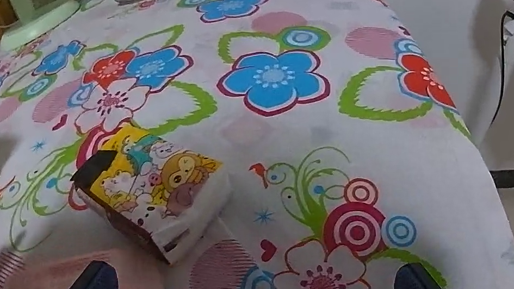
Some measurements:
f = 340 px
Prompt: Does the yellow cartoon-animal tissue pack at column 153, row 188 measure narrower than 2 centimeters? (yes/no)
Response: no

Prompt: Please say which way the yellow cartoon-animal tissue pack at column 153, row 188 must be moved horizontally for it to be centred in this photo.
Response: right

